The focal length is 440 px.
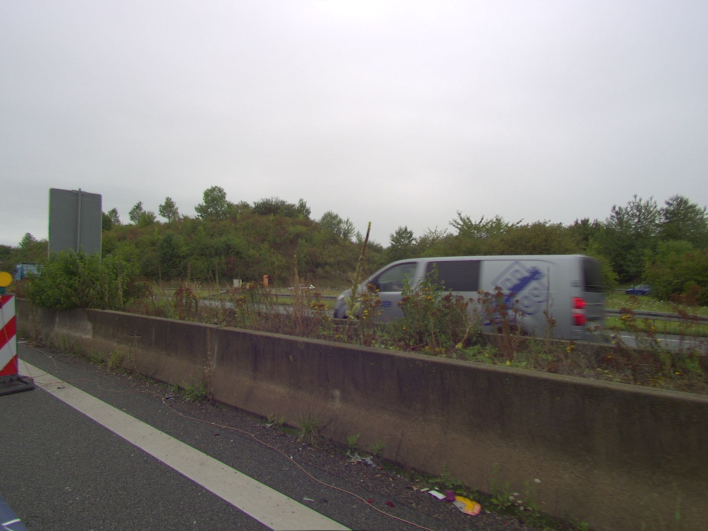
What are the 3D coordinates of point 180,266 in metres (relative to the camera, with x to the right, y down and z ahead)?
(-27.53, 0.14, 68.32)

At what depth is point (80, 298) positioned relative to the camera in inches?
315

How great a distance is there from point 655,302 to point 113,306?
29.6 ft

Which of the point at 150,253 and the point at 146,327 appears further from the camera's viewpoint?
the point at 150,253

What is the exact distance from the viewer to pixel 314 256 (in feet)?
251

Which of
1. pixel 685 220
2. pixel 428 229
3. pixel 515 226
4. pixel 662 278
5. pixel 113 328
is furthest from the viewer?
pixel 685 220

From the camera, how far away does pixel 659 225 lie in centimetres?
6087

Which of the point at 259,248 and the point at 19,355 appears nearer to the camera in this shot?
the point at 19,355

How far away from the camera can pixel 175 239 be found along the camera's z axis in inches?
2953

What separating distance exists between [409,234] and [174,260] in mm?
39919

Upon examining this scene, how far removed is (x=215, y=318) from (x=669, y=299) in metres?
6.50

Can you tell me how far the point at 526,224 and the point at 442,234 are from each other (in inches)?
480

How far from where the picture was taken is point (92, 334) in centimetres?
741

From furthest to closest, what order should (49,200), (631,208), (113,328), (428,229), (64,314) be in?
(631,208), (428,229), (49,200), (64,314), (113,328)

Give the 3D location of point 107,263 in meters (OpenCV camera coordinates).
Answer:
(-5.06, -0.03, 8.73)

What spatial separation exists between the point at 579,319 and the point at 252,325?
477 centimetres

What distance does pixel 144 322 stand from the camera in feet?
20.5

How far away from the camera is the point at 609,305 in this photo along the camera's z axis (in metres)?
6.32

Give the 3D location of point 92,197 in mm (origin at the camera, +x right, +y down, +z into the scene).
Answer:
(-7086, -1794, 11519)

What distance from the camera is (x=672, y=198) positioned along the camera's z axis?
2375 inches

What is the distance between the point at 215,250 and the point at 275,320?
67.4 metres

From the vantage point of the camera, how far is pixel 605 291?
6.36m

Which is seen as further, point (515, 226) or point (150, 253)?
point (150, 253)
